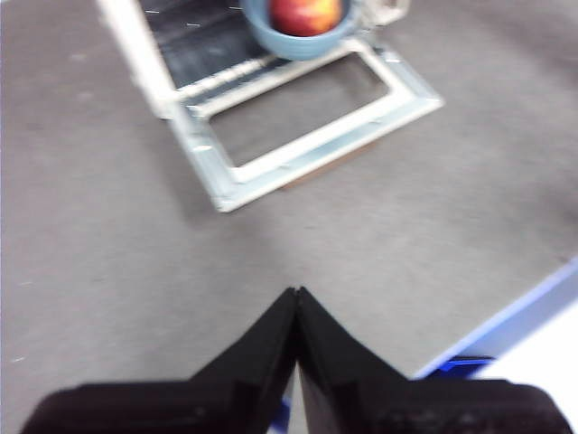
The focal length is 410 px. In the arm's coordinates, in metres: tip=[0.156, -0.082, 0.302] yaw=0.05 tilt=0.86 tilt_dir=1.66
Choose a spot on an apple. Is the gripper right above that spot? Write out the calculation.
Apple: at (293, 17)
Where the gripper would land: (313, 403)
Gap right in the image ≈ -0.009 m
Gap up in the image ≈ 0.400 m
Image right, in the arm's axes = (cos(yaw), sin(yaw)) = (cos(0.05), sin(0.05)) = (0.999, 0.050)
Image up, in the arm's axes = (-sin(yaw), cos(yaw)) = (-0.050, 0.999)
Move = gap right × image right + gap up × image up = -0.009 × (0.999, 0.050) + 0.400 × (-0.050, 0.999) = (-0.029, 0.399) m
New position = tip + move = (0.156, -0.082) + (-0.029, 0.399) = (0.127, 0.317) m
Length of the move = √((-0.029)² + 0.399²) = 0.400 m
Lined up (within 0.02 m)? 0.400 ≥ 0.02, so no
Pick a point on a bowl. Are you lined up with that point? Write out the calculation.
Bowl: at (290, 47)
Where the gripper would land: (313, 403)
Gap right in the image ≈ -0.013 m
Gap up in the image ≈ 0.355 m
Image right, in the arm's axes = (cos(yaw), sin(yaw)) = (cos(0.05), sin(0.05)) = (0.999, 0.050)
Image up, in the arm's axes = (-sin(yaw), cos(yaw)) = (-0.050, 0.999)
Move = gap right × image right + gap up × image up = -0.013 × (0.999, 0.050) + 0.355 × (-0.050, 0.999) = (-0.031, 0.354) m
New position = tip + move = (0.156, -0.082) + (-0.031, 0.354) = (0.125, 0.272) m
Length of the move = √((-0.031)² + 0.354²) = 0.355 m
Lined up (within 0.02 m)? 0.355 ≥ 0.02, so no
